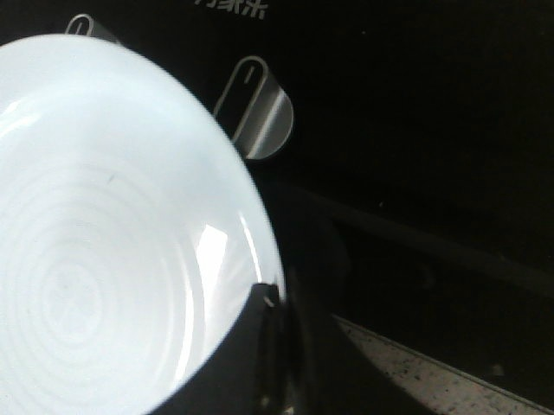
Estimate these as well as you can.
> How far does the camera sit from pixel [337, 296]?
about 20.2 cm
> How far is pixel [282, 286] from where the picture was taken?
about 10.8 cm
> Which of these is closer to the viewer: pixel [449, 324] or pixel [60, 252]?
pixel [60, 252]
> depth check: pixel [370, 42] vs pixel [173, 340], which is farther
pixel [370, 42]
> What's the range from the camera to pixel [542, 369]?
about 17.4 cm
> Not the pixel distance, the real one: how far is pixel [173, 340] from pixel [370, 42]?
about 17.0 cm
